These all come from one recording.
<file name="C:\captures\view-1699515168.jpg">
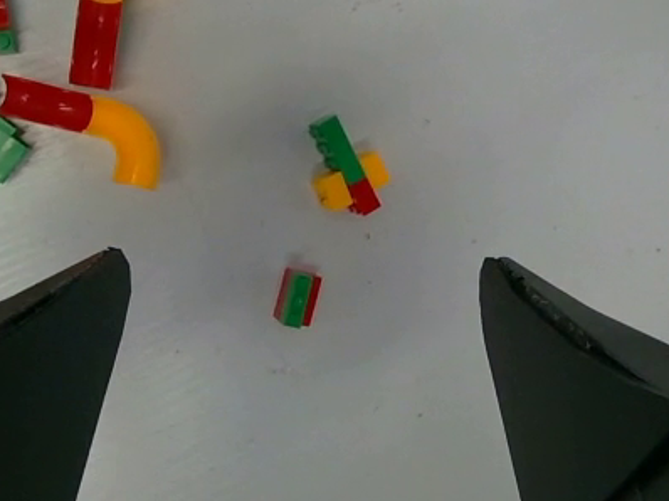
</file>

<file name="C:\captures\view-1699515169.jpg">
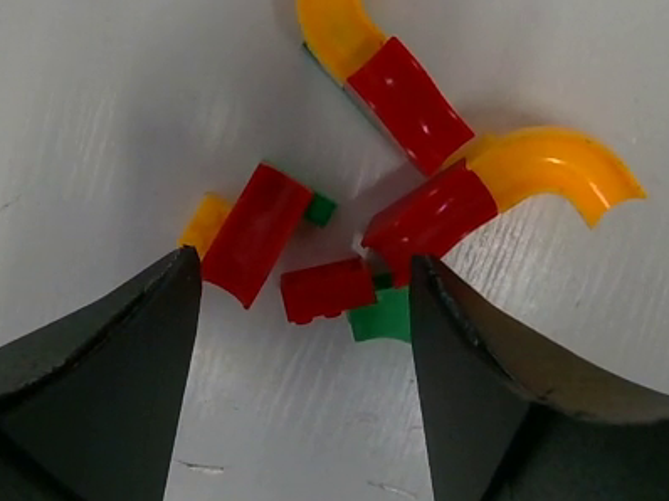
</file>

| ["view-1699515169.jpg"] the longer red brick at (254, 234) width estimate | 16mm. |
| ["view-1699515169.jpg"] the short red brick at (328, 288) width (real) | 14mm. |
